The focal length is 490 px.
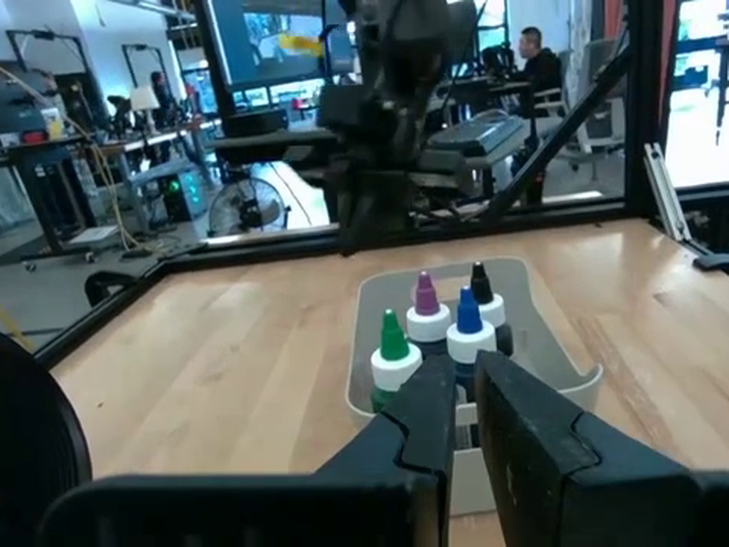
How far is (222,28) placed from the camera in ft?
3.796

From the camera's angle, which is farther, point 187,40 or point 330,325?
point 187,40

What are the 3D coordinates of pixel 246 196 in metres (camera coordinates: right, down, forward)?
(-0.805, -0.531, 3.519)

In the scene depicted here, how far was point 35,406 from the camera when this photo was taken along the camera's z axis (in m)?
0.231

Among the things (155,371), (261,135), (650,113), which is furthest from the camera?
(261,135)

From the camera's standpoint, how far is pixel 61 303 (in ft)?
10.350

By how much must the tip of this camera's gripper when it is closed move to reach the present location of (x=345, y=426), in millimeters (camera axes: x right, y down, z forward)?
(-35, 94, 263)

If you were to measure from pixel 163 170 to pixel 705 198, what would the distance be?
4.205 meters

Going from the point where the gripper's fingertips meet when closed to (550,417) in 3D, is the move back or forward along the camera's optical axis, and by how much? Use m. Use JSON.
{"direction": "back", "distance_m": 0.037}

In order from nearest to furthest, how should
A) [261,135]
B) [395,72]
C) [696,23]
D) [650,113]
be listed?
[395,72] < [650,113] < [261,135] < [696,23]

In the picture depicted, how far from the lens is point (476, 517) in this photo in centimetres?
27.1

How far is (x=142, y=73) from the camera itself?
4826 millimetres

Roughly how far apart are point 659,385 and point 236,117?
113.6cm

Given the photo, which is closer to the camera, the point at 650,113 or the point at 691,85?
the point at 650,113

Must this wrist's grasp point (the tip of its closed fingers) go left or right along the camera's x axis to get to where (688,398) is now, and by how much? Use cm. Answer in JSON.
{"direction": "right", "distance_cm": 20.8}

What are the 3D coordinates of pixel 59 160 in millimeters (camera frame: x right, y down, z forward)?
(-2222, -830, 3838)

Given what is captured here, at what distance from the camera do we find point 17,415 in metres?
0.230

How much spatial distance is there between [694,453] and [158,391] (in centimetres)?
43.1

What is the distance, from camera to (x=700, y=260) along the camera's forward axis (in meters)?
0.508

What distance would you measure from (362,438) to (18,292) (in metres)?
4.094

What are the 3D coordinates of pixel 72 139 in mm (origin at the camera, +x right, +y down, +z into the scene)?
(-2110, -976, 3790)

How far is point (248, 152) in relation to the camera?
1.241m

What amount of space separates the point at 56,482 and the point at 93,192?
4313mm

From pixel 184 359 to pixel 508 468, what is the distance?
1.602 ft

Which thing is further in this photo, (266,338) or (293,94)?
(293,94)

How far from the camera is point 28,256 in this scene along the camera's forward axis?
3.939 m

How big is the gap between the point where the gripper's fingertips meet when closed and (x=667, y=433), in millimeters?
272
